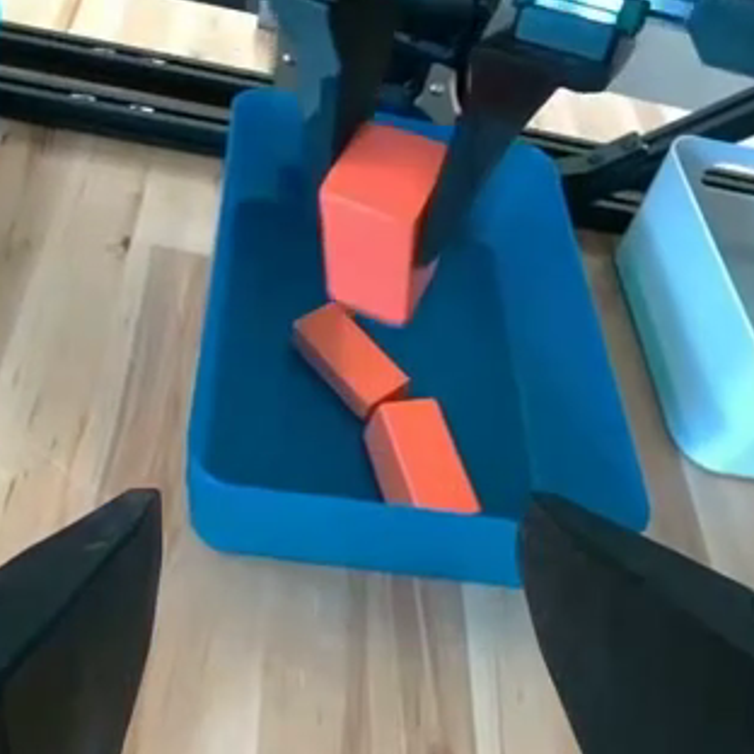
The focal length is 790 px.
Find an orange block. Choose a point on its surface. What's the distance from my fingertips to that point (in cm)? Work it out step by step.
Where the fingertips would meet: at (355, 530), depth ≈ 11.0 cm
Orange block: at (414, 457), depth ≈ 34.4 cm
Forward = object depth − fingertip depth = 34.4 − 11.0 = 23.4 cm
Right of the fingertips ≈ 4.8 cm
Down from the fingertips ≈ 0.9 cm
Total distance = √(forward² + right² + down²) = √(23.4² + 4.8² + 0.9²) = 23.9 cm
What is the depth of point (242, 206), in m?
0.460
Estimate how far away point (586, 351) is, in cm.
36.6
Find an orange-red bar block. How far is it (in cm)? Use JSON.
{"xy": [334, 341], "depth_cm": 39.3}
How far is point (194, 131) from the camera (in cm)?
47.8
